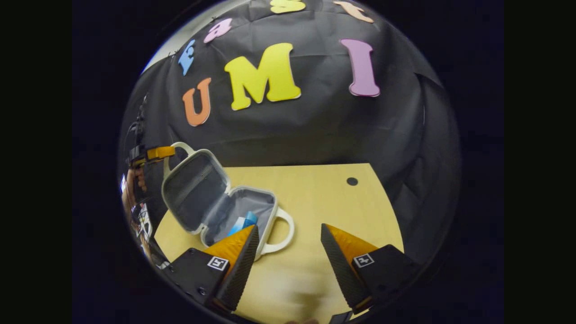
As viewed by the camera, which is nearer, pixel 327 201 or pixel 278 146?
pixel 327 201

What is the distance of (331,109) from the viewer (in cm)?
56.4

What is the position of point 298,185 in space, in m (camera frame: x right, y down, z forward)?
(0.036, 0.104, 0.618)

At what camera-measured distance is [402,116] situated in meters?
0.521

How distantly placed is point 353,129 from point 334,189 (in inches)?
12.90

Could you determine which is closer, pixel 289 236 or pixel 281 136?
pixel 289 236

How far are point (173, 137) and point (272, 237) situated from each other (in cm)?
114.9

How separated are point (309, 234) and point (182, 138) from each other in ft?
3.630

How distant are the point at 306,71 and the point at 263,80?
203 millimetres

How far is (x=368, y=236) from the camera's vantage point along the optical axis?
1.075ft

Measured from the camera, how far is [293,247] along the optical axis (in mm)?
351

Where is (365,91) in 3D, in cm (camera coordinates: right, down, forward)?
(32.5, -36.1, 46.9)

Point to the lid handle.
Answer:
(177, 150)

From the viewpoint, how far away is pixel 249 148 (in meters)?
0.770

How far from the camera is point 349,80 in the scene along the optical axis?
1.518 feet

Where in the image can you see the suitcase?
(216, 202)

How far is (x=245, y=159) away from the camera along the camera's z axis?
0.821 metres

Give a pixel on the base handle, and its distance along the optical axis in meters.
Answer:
(281, 231), 0.413 meters

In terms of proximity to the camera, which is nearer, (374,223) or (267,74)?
(374,223)

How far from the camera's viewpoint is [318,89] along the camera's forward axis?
1.717ft

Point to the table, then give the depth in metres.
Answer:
(333, 202), 0.491 metres
